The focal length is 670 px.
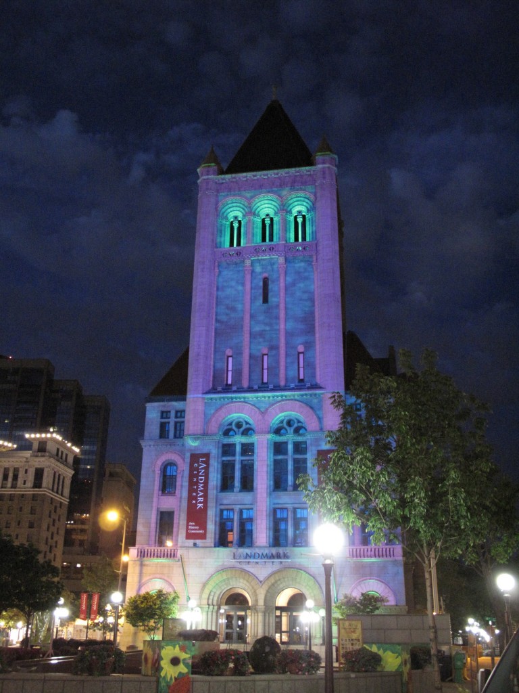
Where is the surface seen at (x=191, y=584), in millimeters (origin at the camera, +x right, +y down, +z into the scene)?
(-5542, 19384, 54750)

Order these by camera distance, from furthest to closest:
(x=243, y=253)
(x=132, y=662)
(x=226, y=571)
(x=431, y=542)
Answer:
(x=243, y=253) → (x=226, y=571) → (x=132, y=662) → (x=431, y=542)

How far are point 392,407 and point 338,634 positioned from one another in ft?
33.0

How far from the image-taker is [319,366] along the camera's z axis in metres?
60.8

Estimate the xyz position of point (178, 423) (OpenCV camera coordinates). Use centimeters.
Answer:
(-760, 722, 6259)

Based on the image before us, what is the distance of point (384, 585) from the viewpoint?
2068 inches

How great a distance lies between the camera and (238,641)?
174ft

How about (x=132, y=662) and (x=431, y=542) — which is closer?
(x=431, y=542)

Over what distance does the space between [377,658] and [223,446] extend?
1411 inches

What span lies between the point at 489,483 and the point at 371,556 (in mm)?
22583

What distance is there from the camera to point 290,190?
68.3 meters

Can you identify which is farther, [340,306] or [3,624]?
[3,624]

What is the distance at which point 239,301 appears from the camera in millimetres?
65188

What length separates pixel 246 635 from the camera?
174 ft

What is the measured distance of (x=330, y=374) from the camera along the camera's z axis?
196 ft

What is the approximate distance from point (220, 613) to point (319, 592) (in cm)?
831

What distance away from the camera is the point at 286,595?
179 ft

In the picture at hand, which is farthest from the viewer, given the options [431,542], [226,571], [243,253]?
[243,253]

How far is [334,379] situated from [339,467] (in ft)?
93.0

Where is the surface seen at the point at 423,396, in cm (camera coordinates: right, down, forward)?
(773, 237, 3164)

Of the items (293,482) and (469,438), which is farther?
(293,482)

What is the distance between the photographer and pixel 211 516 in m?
56.7

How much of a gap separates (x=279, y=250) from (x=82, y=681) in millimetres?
49188
